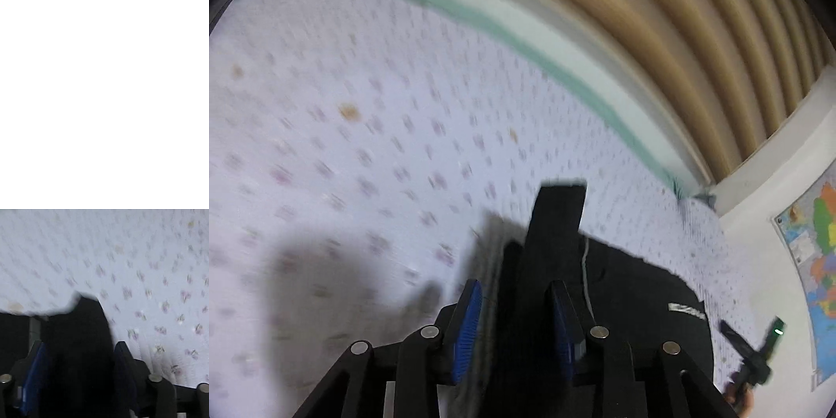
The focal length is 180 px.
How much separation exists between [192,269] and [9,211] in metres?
0.525

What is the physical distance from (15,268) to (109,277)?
0.539 feet

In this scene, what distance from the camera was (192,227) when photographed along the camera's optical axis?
1.104ft

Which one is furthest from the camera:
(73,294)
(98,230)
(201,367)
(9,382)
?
(98,230)

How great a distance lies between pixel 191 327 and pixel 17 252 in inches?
12.65

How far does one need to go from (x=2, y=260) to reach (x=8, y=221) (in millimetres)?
194

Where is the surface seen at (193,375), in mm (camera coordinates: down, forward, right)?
(63, 152, 91)

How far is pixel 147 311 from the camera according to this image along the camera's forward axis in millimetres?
204

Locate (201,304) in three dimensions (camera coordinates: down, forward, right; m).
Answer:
(-0.009, 0.204, 0.128)

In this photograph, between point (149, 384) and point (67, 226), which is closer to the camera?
point (149, 384)

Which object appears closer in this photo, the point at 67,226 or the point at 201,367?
the point at 201,367

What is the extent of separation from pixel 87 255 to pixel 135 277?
91 mm

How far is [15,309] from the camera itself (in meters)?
0.212

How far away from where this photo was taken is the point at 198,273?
0.238 m

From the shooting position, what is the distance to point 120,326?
194 mm

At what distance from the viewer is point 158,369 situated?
161 millimetres

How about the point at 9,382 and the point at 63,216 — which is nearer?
the point at 9,382

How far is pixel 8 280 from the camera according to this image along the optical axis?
0.816 feet

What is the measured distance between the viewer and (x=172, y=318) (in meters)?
0.196

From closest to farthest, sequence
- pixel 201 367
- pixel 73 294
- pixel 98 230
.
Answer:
pixel 201 367
pixel 73 294
pixel 98 230

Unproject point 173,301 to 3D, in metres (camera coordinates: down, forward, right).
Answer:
(-0.014, 0.211, 0.088)

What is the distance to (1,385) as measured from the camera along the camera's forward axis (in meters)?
0.068

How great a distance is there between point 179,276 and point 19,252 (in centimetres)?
28.7
